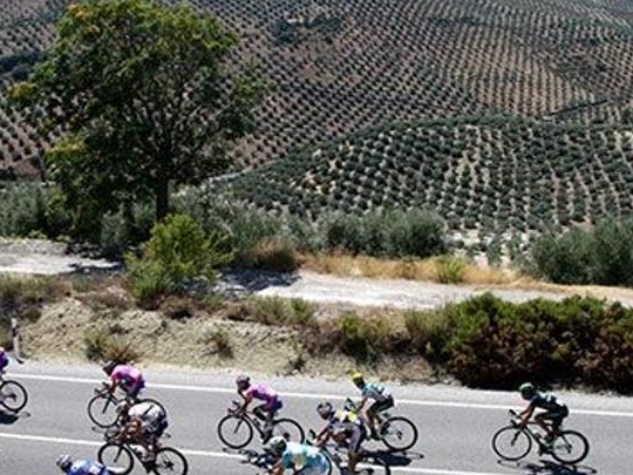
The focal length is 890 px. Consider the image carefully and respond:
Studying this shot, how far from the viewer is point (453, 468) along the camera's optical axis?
14.0 metres

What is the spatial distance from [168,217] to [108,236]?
8.52 metres

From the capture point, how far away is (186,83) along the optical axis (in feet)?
92.4

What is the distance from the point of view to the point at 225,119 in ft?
92.8

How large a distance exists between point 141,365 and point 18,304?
14.8ft

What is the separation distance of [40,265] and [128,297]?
7863 mm

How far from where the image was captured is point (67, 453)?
14507 mm

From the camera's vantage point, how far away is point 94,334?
67.3 feet

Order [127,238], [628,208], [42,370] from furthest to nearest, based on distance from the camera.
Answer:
[628,208]
[127,238]
[42,370]

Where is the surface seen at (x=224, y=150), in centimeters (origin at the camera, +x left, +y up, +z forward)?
(303, 283, 2925)

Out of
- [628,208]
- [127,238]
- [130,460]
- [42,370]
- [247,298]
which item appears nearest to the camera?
[130,460]

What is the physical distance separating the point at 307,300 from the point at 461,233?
87.4ft

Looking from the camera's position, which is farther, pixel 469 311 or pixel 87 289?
pixel 87 289

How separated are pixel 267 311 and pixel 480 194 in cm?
3674

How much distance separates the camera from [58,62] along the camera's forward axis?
2767cm

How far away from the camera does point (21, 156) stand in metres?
74.4

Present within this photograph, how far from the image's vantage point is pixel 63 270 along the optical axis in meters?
27.8

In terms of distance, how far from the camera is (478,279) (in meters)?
27.0

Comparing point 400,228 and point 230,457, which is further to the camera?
point 400,228

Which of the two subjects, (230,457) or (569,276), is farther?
(569,276)

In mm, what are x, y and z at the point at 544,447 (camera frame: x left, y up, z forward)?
(-3566, -3304, 14195)

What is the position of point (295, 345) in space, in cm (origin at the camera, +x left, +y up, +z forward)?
(47, -241, 1987)

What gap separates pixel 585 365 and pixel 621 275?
1290cm
